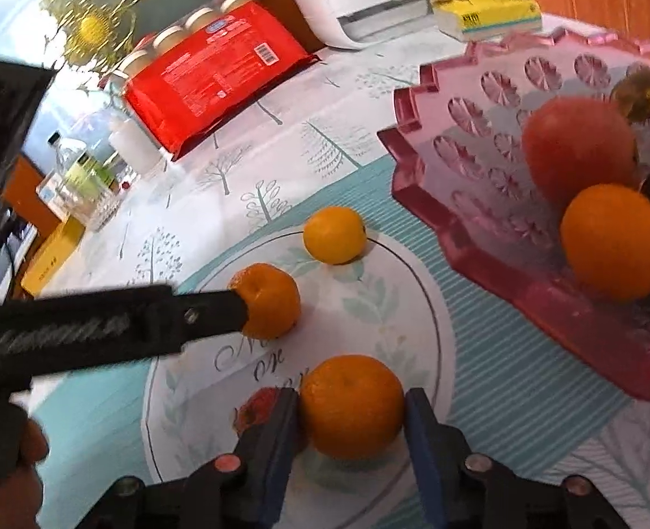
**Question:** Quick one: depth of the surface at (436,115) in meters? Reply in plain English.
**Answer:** Relative to the camera, the surface at (436,115) sits at a depth of 0.159 meters.

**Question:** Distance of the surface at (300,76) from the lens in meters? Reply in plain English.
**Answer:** In this image, the depth of the surface at (300,76) is roughly 0.506 meters.

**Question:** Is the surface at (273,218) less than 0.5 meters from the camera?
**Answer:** yes

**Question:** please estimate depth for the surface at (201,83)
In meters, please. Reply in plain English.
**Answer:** The range from the camera to the surface at (201,83) is 0.458 meters.

